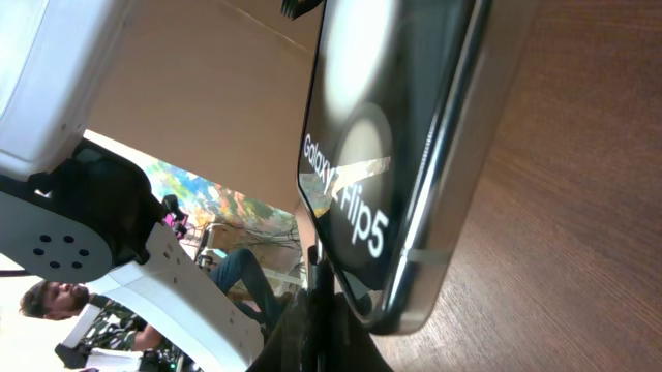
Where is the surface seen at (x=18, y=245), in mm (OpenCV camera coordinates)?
(-198, 39, 213)

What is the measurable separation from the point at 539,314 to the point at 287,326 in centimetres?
28.4

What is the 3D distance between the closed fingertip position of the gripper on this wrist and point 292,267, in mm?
2631

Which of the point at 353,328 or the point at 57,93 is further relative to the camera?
the point at 57,93

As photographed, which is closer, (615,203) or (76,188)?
(76,188)

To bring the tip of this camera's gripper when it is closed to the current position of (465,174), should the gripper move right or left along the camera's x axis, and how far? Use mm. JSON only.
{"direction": "right", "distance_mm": 16}

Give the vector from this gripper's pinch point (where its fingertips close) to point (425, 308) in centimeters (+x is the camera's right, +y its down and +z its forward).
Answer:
(1.4, -1.8, -4.9)

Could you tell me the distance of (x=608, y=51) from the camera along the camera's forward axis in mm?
305

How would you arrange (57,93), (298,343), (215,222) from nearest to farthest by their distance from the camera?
(298,343) < (57,93) < (215,222)

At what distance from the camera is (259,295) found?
194.6 centimetres

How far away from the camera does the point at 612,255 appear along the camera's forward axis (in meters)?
0.244

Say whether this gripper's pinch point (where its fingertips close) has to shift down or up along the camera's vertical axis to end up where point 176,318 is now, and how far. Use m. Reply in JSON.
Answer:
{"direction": "down", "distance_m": 0.084}

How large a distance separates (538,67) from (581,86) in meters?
0.065

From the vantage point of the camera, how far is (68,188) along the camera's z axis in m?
0.230

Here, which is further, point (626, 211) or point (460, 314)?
point (460, 314)

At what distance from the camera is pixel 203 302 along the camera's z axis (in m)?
0.316

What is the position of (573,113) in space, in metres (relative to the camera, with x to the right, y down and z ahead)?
(0.230, -0.068, 0.312)

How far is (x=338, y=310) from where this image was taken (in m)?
0.079

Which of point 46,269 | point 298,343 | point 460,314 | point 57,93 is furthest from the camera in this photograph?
point 460,314

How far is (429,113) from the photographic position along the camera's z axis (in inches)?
1.58

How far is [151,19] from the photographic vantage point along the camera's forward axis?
701 mm

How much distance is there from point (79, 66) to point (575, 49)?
0.422 meters

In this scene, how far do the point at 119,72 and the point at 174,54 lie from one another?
0.126m

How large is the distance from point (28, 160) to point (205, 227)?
2337 millimetres

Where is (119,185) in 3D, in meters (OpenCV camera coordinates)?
(-0.163, 0.000, 0.261)

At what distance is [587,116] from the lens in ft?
0.985

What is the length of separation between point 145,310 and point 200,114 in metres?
0.603
